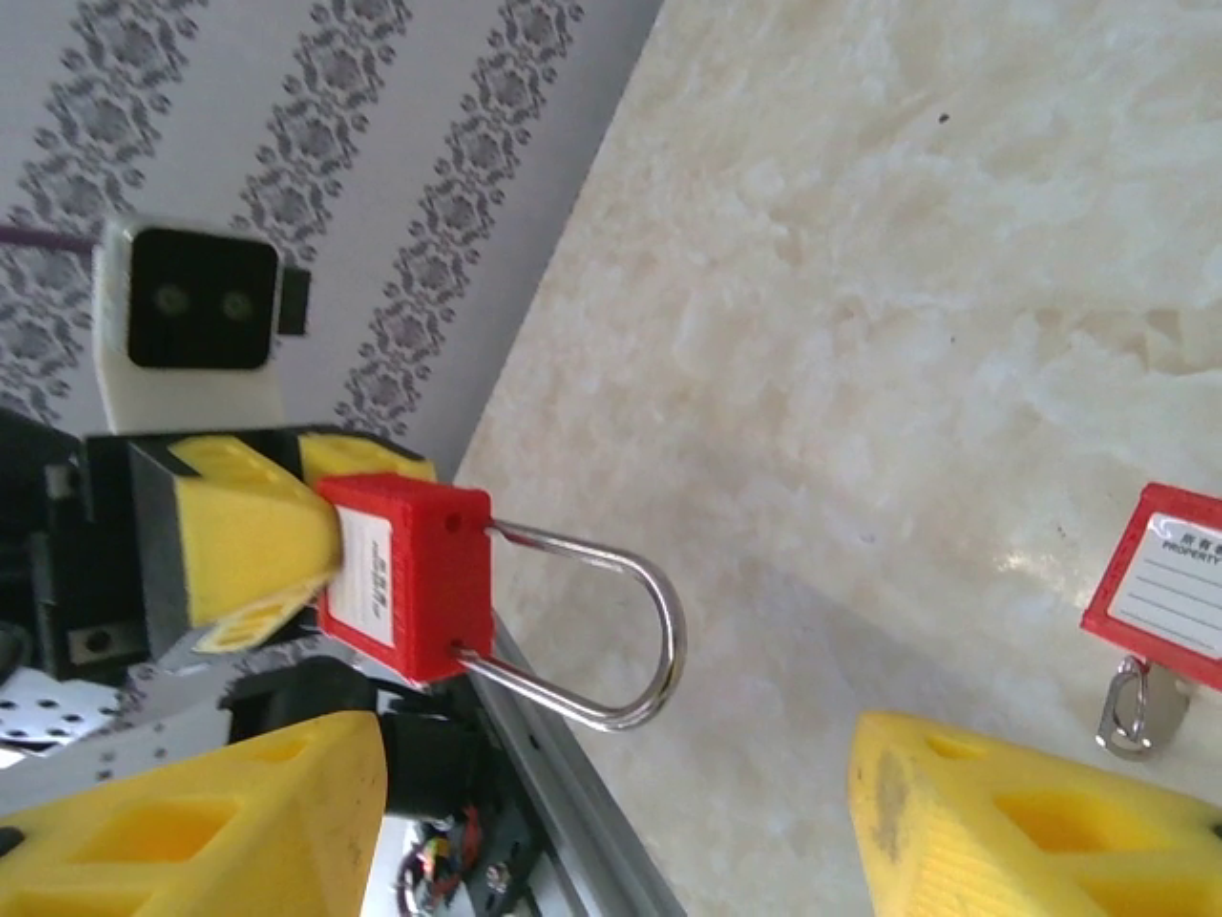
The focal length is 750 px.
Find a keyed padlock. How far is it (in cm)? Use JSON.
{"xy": [1156, 602], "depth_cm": 19.2}
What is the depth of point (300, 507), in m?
0.168
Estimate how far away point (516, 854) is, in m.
0.412
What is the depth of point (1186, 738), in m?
0.195
